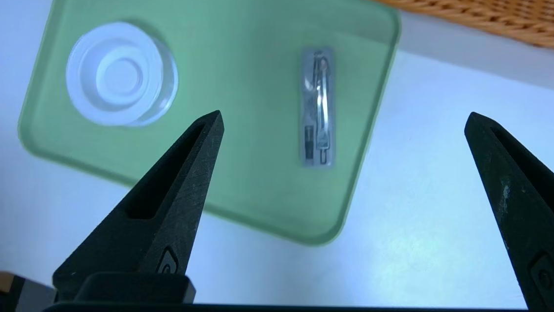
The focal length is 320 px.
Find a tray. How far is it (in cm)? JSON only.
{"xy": [234, 31], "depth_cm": 34.9}
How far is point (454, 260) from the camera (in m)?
0.328
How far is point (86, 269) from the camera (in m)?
0.060
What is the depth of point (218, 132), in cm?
11.6
